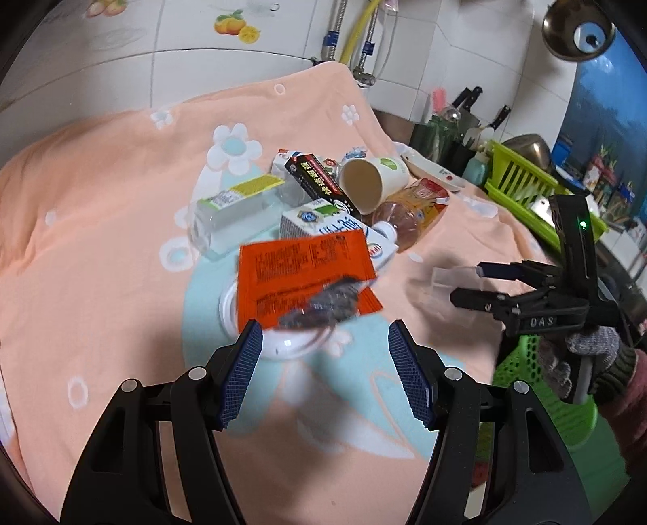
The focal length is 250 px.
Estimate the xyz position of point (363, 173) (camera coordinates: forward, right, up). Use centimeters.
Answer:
(28.4, 4.6, 10.4)

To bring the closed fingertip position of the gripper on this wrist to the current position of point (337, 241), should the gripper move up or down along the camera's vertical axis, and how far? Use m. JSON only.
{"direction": "up", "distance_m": 0.051}

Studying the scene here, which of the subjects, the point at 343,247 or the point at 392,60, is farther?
the point at 392,60

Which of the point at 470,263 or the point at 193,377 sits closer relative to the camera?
the point at 193,377

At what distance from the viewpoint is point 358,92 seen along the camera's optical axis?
45.3 centimetres

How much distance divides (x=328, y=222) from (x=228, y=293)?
0.389 feet

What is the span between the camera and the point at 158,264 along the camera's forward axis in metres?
0.213

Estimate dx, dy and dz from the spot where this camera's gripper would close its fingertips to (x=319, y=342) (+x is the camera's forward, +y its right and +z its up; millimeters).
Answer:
(63, -5, -31)

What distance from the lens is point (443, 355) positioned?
20.2cm

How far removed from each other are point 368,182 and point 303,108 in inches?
10.42

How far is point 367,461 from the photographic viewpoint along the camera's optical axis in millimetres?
127

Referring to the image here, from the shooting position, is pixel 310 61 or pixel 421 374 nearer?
pixel 421 374

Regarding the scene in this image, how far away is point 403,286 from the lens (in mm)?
262

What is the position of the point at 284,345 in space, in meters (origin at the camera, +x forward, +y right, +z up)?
(0.185, -0.032, -0.066)

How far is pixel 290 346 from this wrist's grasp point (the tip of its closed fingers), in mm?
69

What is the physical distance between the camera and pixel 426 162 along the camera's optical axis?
2.033ft

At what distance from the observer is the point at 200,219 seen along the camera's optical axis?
0.710ft

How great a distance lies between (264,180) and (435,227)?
0.898 ft

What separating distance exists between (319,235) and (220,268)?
4.02 inches

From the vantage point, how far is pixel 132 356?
5.51 inches

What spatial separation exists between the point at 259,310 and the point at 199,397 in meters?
0.118

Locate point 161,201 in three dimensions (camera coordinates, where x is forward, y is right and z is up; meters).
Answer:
(0.284, -0.227, 0.082)

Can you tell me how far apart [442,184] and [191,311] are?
20.99 inches

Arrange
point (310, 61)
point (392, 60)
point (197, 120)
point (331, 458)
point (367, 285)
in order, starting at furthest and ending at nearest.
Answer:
point (392, 60), point (310, 61), point (197, 120), point (367, 285), point (331, 458)

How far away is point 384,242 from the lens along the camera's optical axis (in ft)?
0.797

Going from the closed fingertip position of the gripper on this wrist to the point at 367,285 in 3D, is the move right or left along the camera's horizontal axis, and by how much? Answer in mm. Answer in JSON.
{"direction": "right", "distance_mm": 31}

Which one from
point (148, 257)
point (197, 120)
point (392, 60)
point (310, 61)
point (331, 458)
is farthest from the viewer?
point (392, 60)
